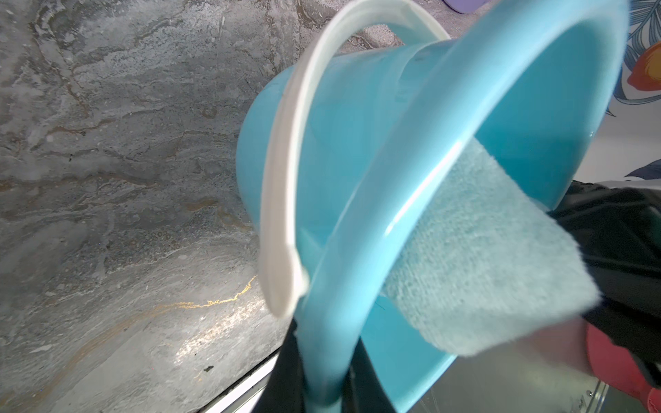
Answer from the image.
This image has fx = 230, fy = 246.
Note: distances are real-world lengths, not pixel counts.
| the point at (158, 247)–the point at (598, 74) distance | 29 centimeters |
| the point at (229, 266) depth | 22 centimeters |
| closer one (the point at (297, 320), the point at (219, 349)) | the point at (297, 320) |
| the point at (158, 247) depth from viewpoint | 20 centimeters |
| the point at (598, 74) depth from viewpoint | 9 centimeters |
